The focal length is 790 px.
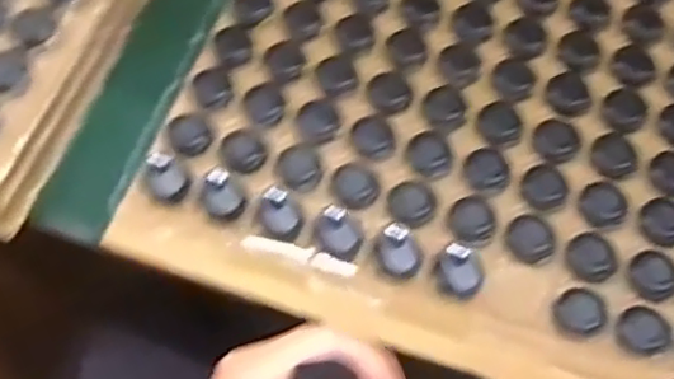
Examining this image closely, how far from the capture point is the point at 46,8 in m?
0.520

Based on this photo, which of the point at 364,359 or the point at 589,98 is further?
the point at 589,98

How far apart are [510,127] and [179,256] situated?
0.226m

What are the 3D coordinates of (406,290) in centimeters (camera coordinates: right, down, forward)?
(4.1, 6.0, 46.8)

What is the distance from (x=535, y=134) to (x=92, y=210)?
11.46 inches

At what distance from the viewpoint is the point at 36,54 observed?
1.635 ft

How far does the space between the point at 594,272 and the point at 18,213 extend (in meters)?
0.354

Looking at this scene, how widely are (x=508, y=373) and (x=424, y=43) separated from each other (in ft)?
0.749

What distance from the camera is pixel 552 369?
45.0 centimetres

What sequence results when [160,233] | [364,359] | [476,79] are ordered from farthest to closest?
[476,79], [160,233], [364,359]

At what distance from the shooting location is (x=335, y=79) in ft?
1.746

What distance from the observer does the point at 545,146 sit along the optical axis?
0.507m

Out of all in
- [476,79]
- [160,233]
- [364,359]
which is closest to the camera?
[364,359]

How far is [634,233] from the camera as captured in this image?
0.478 metres

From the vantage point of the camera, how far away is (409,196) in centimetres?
49.6

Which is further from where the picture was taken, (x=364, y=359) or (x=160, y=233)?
(x=160, y=233)

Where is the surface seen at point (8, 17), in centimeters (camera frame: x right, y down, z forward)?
(-21.2, -11.1, 51.6)

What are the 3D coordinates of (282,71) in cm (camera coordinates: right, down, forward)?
(-3.7, -7.9, 53.6)

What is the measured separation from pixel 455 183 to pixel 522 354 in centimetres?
11.2

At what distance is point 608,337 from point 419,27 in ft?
0.793

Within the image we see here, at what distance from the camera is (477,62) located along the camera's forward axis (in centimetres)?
53.5

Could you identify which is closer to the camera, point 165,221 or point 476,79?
point 165,221

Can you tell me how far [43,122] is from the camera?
1.621ft
